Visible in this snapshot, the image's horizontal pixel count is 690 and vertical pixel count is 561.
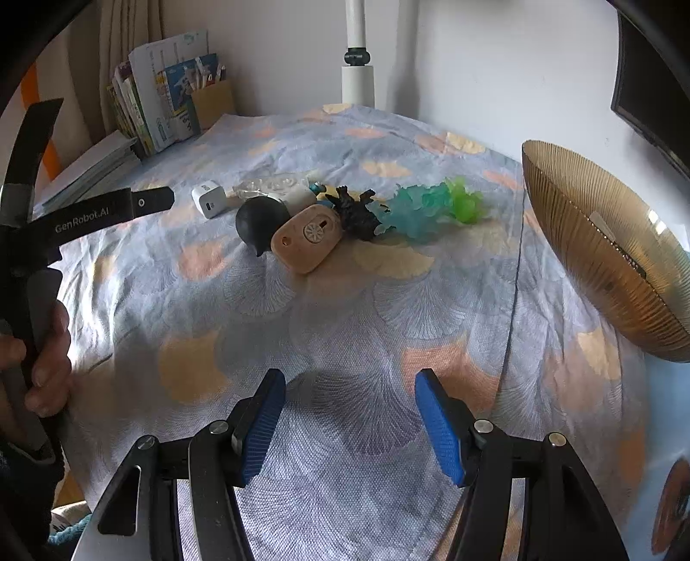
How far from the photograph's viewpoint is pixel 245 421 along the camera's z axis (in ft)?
0.251

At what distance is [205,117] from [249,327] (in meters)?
0.597

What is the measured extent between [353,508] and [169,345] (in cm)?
14.0

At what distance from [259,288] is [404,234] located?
0.110 metres

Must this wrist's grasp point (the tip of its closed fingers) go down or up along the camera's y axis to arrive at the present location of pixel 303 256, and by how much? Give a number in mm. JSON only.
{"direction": "up", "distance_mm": 67}

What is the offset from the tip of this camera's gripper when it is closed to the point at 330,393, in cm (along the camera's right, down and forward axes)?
(-0.9, 0.5, -0.7)

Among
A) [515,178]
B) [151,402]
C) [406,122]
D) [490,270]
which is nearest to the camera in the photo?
[151,402]

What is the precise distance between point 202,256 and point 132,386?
113 mm

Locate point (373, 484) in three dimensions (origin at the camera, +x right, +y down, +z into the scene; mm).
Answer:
(11, 76, 95)

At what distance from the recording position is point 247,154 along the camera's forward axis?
1.036ft

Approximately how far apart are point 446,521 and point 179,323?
0.611 ft

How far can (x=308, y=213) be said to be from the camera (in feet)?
0.560

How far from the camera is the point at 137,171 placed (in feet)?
1.246

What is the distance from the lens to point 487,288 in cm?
15.7

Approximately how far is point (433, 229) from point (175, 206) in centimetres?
27.4

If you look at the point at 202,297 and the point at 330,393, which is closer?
the point at 330,393

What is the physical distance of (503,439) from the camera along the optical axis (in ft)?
0.211

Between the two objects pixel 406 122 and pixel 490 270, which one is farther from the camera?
pixel 406 122

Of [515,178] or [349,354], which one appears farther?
[515,178]

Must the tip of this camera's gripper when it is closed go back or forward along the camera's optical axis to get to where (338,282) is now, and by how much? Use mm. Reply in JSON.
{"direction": "forward", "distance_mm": 35}

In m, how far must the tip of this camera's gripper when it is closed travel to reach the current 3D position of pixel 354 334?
0.025

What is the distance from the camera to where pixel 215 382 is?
0.413 ft

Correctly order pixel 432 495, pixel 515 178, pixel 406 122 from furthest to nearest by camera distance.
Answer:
pixel 406 122, pixel 515 178, pixel 432 495

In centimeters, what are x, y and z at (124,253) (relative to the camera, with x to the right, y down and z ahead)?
(-23.3, -5.5, 20.2)

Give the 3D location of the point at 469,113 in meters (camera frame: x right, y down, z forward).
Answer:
(0.185, -0.292, 0.295)

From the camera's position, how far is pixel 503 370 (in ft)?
0.404

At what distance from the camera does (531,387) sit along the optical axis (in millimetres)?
115
